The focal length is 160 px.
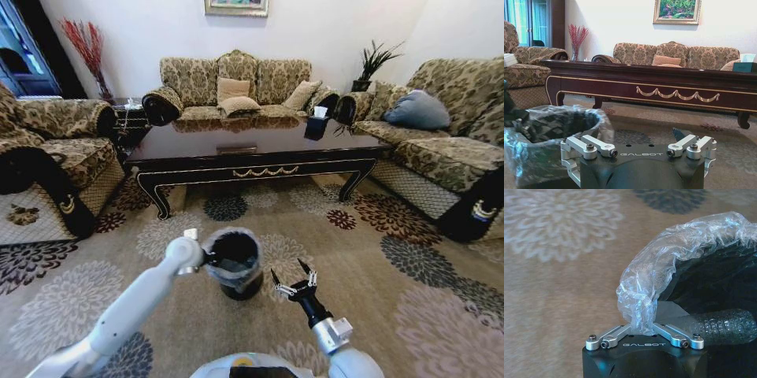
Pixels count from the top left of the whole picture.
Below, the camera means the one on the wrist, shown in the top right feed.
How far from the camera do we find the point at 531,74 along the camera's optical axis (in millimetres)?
1341

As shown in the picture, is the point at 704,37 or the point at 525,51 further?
the point at 704,37

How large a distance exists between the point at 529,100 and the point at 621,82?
1.031 m

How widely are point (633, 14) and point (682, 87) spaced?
8.346 ft

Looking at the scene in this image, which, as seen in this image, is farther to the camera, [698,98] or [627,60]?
[627,60]

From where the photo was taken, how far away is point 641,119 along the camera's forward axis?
5.129ft

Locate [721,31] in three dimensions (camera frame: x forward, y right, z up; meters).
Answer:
(2.662, 1.624, 1.123)

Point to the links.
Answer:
[689,146]

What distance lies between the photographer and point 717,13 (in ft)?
8.669

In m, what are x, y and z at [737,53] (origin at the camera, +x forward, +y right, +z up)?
(2.393, 1.701, 0.664)

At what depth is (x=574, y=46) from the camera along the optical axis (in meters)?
3.046

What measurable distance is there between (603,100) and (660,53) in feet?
4.178

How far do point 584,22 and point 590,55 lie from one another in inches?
26.69

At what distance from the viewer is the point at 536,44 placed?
9.803 ft

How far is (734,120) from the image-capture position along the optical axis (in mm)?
1730

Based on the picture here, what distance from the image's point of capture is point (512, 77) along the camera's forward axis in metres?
1.190

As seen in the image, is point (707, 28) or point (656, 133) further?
point (707, 28)

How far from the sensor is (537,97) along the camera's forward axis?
152.4 cm
